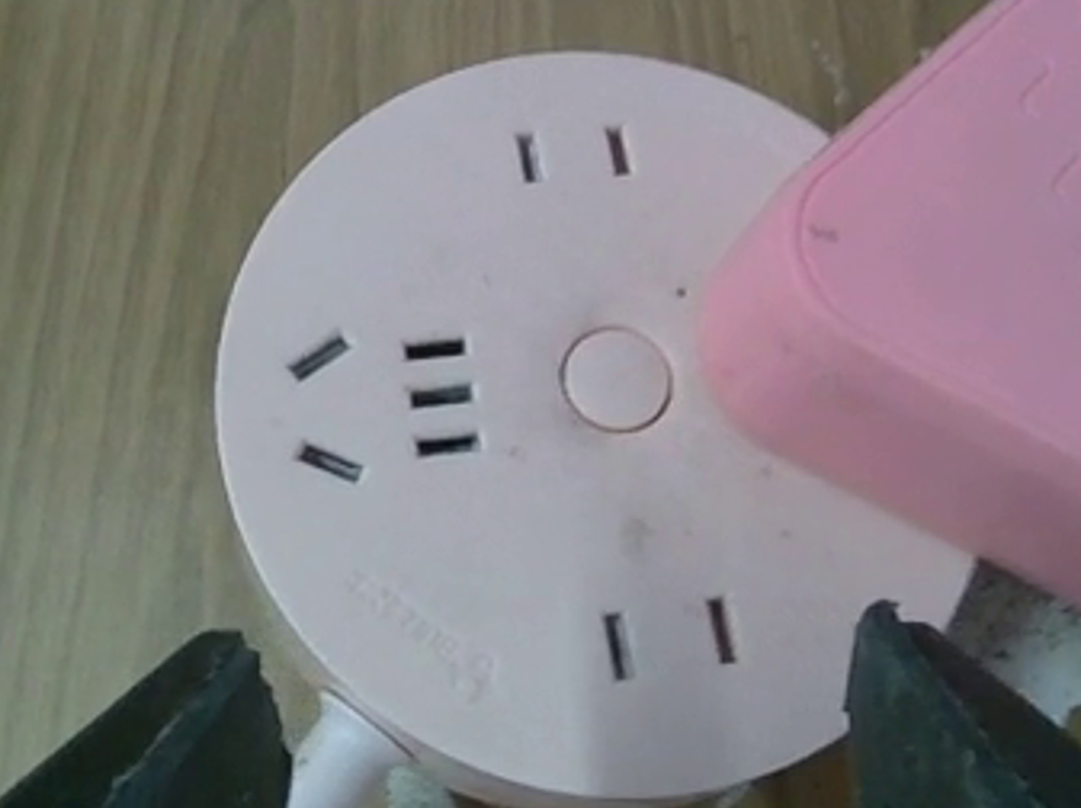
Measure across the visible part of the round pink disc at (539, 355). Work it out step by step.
True size ≈ 9.7 cm
Endpoints: (442, 79), (695, 796)
Size in pixels = √((695 - 442)² + (796 - 79)²) = 760 px
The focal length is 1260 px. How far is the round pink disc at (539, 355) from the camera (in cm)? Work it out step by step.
Distance = focal length · true size / size in pixels = 1260 · 9.7 / 760 = 16.1 cm
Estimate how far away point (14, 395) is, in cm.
21.1
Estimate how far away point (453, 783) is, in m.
0.156
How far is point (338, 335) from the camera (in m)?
0.158
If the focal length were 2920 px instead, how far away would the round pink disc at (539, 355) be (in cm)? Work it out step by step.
Distance = focal length · true size / size in pixels = 2920 · 9.7 / 760 = 37.3 cm
